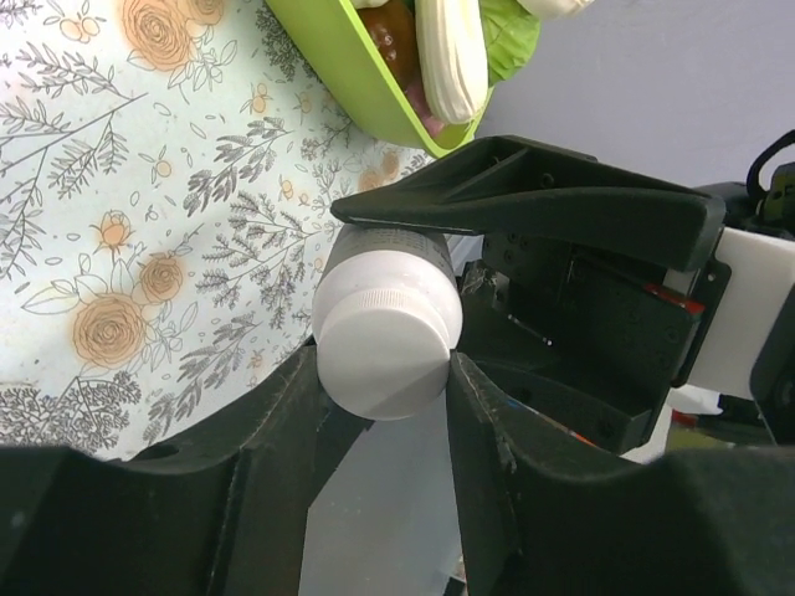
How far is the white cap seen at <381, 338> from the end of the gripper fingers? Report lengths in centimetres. approximately 1.5cm
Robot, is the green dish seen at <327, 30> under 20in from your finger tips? yes
